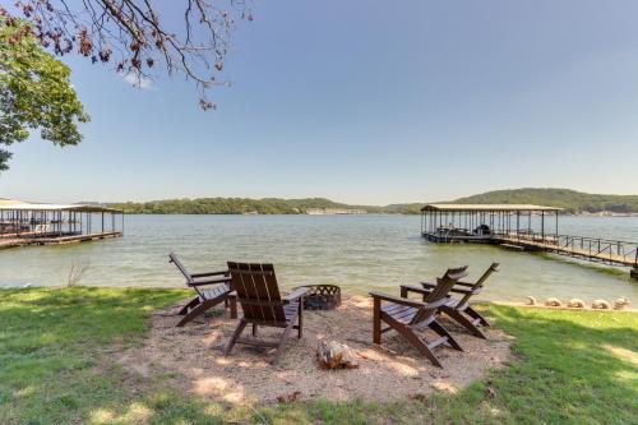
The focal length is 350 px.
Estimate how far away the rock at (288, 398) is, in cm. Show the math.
Edges: (277, 400), (301, 394)
Real size ≈ 20.0 cm
Size in pixels = √((301 - 277)² + (400 - 394)²) = 25 px
Depth = focal length × real size / size in pixels = 350 × 20.0 / 25 = 280.0 cm
